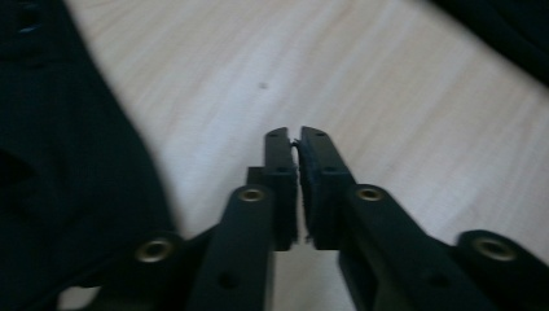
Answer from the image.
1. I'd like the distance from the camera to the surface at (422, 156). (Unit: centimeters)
13.3
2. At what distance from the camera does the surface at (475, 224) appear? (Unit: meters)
0.122
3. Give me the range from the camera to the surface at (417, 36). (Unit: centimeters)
15.6
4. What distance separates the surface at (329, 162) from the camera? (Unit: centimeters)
8.5
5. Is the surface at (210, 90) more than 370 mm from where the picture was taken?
No.
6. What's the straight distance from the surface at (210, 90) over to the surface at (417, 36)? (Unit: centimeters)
11.8
